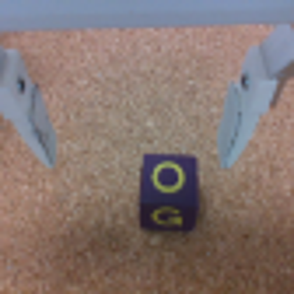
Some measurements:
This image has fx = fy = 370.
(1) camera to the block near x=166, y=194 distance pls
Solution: Close to 216 millimeters.
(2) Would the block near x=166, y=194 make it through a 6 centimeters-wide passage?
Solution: Yes.
